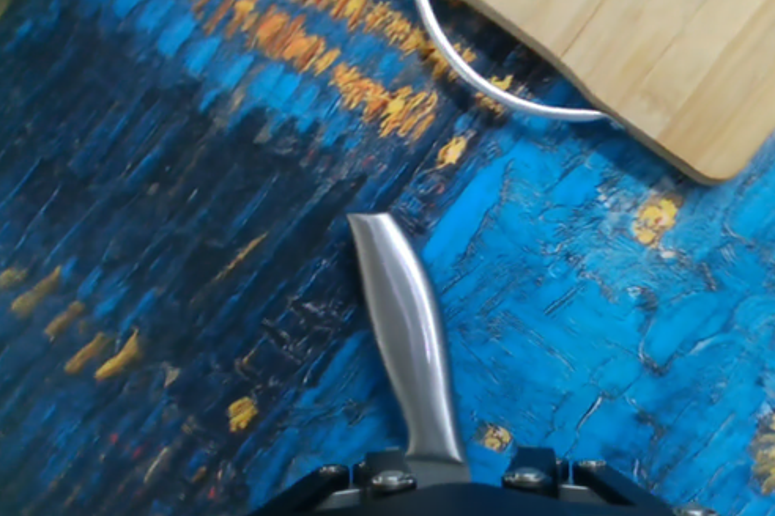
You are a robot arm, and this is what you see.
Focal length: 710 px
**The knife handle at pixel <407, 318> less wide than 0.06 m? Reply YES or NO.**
YES

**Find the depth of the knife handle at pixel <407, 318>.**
0.315 m

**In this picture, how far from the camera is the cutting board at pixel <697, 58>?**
0.312 m

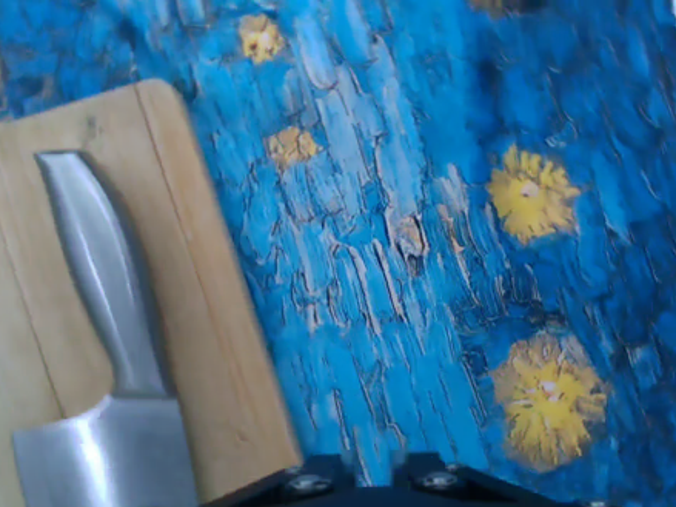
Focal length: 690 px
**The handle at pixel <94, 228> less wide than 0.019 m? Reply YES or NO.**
NO

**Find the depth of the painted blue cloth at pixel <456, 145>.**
0.343 m

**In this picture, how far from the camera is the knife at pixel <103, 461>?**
0.309 m

